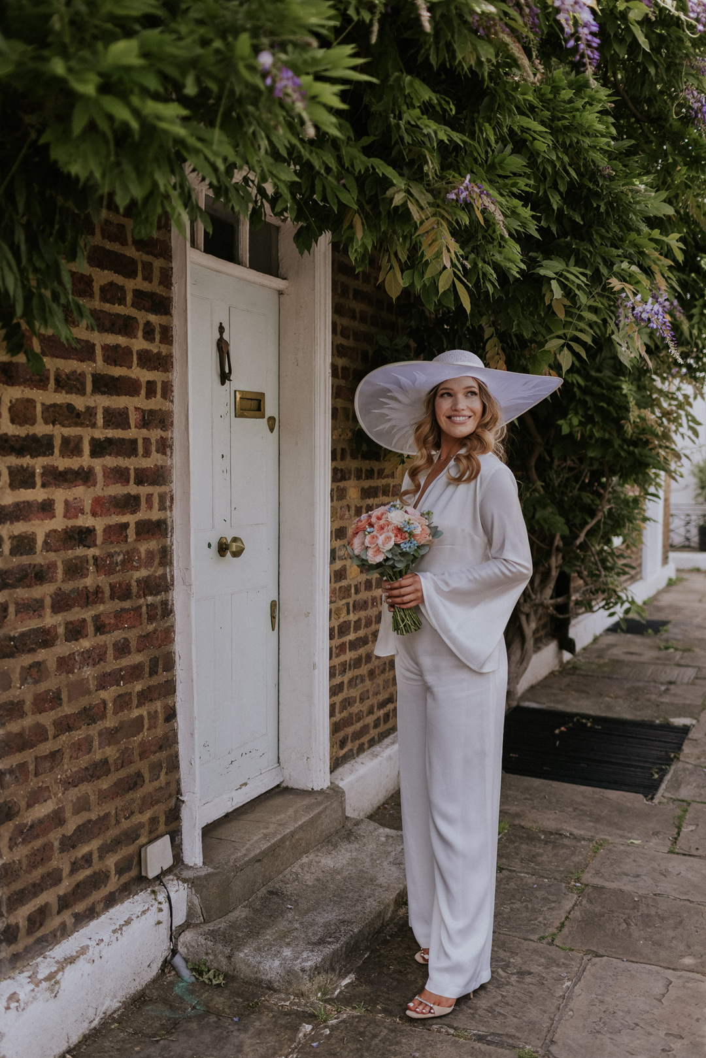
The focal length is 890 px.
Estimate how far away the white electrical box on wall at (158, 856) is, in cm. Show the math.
Endpoints: (168, 835), (143, 876)
Real span ≈ 17.0 cm
Apparent span = √((168 − 143)² + (876 − 835)²) = 48 px
Distance from the camera = focal length × real span / apparent span = 890 × 17.0 / 48 = 315.2 cm
